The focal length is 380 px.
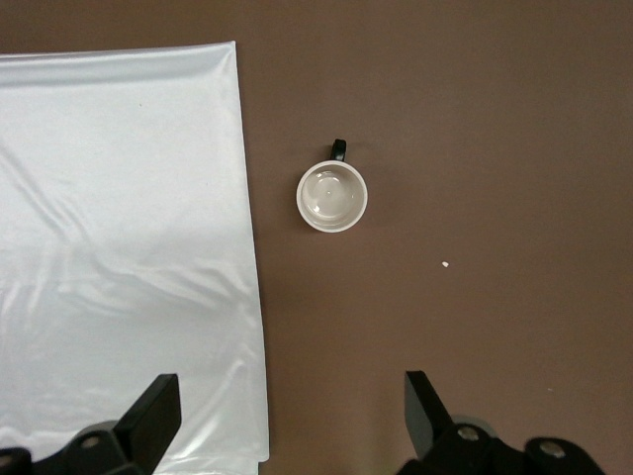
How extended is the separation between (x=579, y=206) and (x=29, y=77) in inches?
33.77

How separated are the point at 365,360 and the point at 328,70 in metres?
0.461

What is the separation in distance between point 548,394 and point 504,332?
0.470ft

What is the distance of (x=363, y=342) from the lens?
631 millimetres

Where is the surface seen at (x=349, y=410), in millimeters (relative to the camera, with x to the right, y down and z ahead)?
(52, 292, 650)

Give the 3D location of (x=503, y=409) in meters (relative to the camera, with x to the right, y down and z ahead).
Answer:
(0.319, 0.294, 0.655)

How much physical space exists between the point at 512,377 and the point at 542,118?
0.425m

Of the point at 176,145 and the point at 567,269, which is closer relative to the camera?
the point at 176,145

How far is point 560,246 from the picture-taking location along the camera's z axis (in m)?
0.612

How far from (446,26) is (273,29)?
25.3cm

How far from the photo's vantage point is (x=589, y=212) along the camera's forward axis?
60.4 centimetres

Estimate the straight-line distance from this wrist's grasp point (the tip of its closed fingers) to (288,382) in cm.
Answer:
51.1

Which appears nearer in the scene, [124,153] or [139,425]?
[139,425]

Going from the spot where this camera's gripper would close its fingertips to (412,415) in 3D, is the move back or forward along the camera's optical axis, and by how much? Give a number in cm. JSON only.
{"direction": "back", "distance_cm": 2.6}

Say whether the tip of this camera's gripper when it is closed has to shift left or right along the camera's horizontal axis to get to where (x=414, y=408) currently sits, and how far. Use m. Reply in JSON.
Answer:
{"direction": "right", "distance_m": 0.045}

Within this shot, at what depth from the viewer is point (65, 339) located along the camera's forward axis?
0.620 metres

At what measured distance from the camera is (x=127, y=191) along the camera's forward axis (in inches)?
23.01

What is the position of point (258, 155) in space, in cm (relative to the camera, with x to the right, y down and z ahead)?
(-9.2, -12.7, 58.2)

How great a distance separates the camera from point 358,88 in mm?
569

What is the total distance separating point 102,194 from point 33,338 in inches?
10.58

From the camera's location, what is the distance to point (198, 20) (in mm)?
548

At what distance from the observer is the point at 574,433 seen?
66.6 centimetres

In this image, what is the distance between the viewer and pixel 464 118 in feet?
1.895

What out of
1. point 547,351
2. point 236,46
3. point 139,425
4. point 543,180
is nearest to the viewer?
point 139,425

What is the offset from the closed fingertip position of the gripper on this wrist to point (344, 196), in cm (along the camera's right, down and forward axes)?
(5.0, -12.5, 42.6)

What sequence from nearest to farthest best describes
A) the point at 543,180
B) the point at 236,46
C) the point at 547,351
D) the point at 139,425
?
the point at 139,425
the point at 236,46
the point at 543,180
the point at 547,351

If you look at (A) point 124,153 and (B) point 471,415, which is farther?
(B) point 471,415
